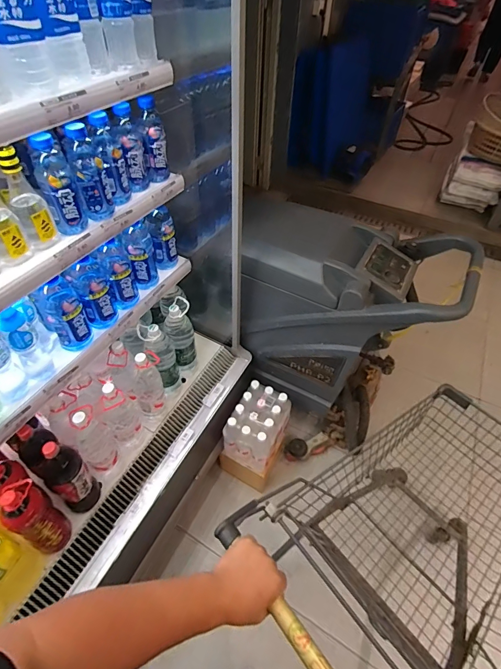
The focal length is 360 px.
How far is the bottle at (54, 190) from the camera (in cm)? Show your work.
Opposite edges: (35, 134), (76, 234)
Real span ≈ 23.1 cm
Apparent span = √((76 − 35)² + (234 − 134)²) = 108 px
Distance = focal length × real span ÷ apparent span = 360 × 23.1 ÷ 108 = 77.0 cm
